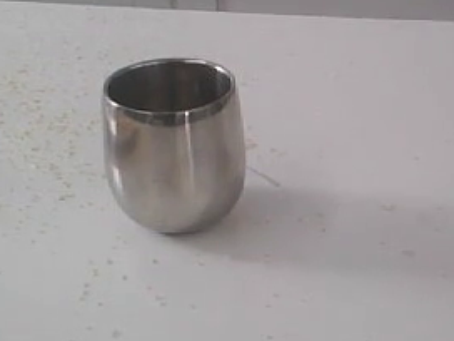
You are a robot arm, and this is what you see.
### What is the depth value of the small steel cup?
approximately 41.7cm

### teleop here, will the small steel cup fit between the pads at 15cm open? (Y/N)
Y

